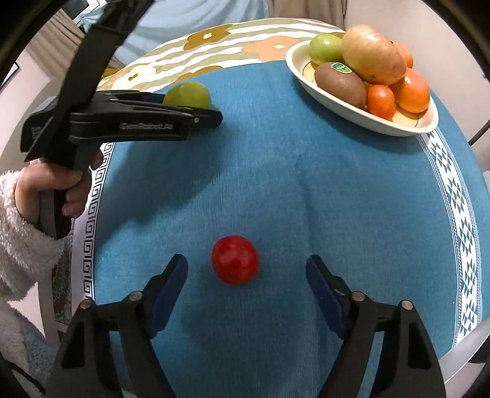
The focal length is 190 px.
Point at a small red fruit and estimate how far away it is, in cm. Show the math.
Pixel: (235, 259)
Edges: (223, 237), (246, 282)
Apparent span = √((246 - 223)² + (282 - 237)²) = 51 px
Physical span ≈ 3.3 cm
Depth = focal length × physical span / apparent span = 190 × 3.3 / 51 = 12.3 cm
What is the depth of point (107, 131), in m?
0.081
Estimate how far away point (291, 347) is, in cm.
10.7
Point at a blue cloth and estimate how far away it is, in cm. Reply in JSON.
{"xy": [306, 184], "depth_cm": 14.5}
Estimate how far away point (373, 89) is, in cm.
12.2
